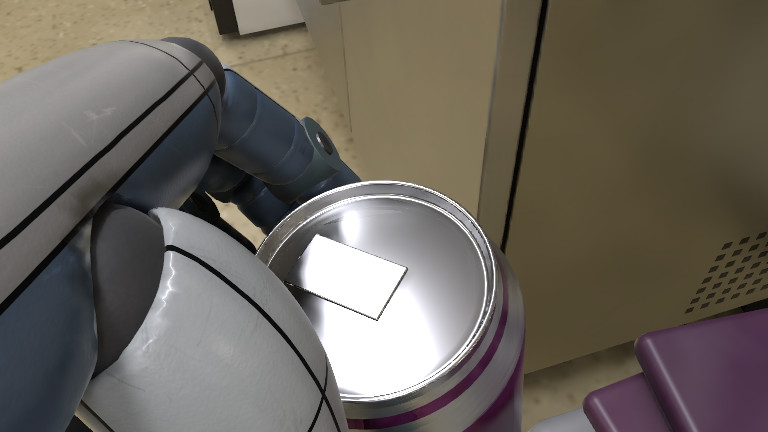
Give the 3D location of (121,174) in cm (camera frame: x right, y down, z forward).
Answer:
(-3.3, -0.5, 8.6)

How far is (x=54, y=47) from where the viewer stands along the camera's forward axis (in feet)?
5.790

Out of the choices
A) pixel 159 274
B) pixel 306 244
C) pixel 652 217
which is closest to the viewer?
pixel 159 274

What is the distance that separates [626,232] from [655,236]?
0.053m

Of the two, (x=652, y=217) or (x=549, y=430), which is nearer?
(x=549, y=430)

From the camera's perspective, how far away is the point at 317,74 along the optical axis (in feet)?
5.456

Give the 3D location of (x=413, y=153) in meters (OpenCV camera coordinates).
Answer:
(0.037, -0.079, 0.864)

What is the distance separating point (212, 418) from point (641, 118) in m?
0.623

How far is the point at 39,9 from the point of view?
1.878 m

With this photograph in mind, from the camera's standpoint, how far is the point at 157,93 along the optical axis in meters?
0.101

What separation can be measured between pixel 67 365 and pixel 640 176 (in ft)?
2.321

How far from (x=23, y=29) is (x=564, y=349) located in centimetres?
162.9

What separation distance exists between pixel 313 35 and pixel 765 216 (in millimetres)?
950

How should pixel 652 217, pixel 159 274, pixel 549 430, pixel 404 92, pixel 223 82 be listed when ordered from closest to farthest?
pixel 159 274 → pixel 223 82 → pixel 549 430 → pixel 652 217 → pixel 404 92

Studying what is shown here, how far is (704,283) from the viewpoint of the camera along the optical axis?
95.5 centimetres

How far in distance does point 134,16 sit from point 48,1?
0.273m

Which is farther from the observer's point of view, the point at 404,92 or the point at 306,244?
the point at 404,92

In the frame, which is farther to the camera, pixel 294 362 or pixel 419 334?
pixel 419 334

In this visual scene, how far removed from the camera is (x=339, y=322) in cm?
14.3

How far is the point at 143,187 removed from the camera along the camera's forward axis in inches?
3.54

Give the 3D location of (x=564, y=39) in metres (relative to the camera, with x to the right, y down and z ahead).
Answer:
(0.140, -0.137, 0.534)

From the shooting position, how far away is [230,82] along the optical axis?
13.4 cm

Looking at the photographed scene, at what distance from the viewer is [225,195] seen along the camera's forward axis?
181 mm
